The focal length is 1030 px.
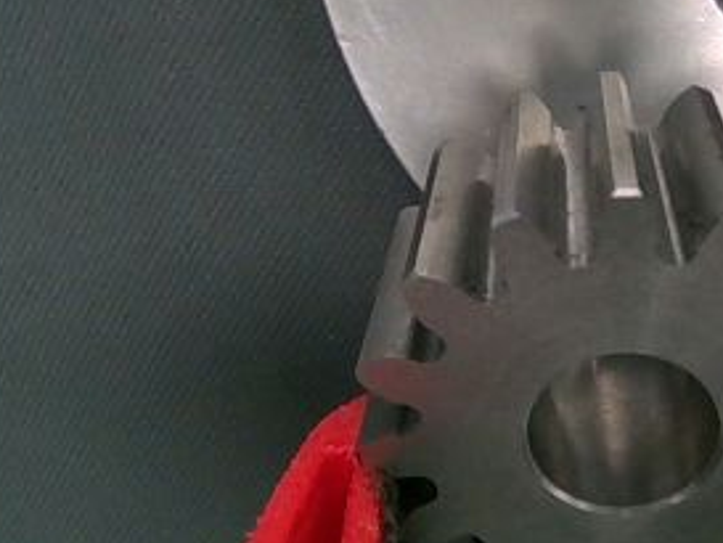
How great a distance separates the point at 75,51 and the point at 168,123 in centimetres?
1.5

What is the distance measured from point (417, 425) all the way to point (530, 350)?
11 millimetres

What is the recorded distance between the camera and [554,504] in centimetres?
8.2

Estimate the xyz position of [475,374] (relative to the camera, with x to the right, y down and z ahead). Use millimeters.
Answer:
(9, 8, 77)

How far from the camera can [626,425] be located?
0.085 m

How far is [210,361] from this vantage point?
0.157 metres

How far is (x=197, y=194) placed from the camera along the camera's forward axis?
0.476 ft

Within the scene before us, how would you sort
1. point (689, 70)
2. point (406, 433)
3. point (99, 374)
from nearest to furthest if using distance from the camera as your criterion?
point (406, 433) < point (689, 70) < point (99, 374)

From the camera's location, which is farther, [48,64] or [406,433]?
[48,64]

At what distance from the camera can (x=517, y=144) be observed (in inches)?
3.28

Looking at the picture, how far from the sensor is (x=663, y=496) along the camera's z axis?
0.265ft

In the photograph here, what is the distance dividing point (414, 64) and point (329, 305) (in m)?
0.039

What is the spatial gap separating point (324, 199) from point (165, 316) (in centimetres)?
3.2

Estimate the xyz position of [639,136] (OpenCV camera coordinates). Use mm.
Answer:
(22, -11, 79)

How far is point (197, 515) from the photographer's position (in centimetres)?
17.0

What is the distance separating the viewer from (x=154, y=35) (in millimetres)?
137

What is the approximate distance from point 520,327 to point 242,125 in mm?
74

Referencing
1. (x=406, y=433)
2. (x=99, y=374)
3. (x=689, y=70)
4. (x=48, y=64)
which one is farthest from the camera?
(x=99, y=374)

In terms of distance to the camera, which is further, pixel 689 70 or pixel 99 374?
pixel 99 374

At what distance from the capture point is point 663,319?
0.072 meters

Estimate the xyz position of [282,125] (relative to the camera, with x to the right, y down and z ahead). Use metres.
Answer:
(-0.010, -0.019, 0.137)

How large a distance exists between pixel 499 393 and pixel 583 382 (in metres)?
0.012

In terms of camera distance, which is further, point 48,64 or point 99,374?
point 99,374
